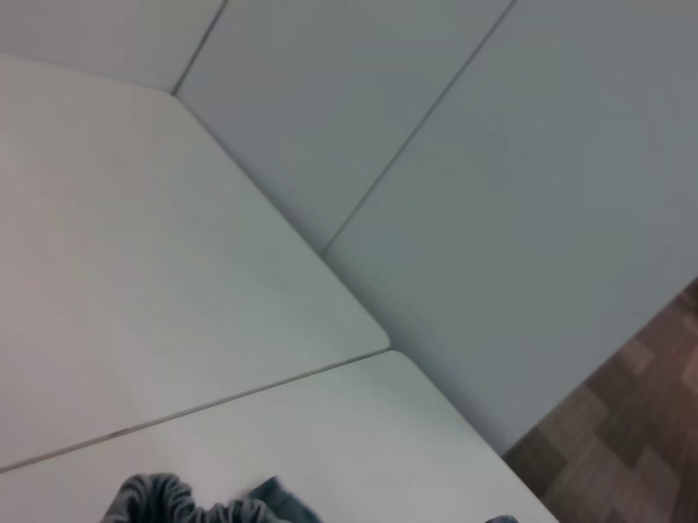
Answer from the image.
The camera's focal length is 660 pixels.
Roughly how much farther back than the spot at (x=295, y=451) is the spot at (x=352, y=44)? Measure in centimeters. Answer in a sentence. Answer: How much farther the spot at (x=352, y=44) is than the spot at (x=295, y=451) from the camera: 32.0cm.
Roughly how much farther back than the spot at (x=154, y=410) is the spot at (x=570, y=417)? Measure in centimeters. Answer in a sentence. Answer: How much farther the spot at (x=570, y=417) is than the spot at (x=154, y=410) from the camera: 232.8cm.
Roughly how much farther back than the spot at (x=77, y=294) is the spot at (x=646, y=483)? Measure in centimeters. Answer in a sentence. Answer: How much farther the spot at (x=646, y=483) is than the spot at (x=77, y=294) from the camera: 220.1cm.
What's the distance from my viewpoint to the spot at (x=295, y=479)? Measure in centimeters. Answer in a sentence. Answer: The spot at (x=295, y=479) sits 60.2cm from the camera.
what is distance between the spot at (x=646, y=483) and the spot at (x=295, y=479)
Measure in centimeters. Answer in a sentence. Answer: Taking depth into account, the spot at (x=646, y=483) and the spot at (x=295, y=479) are 268.6cm apart.
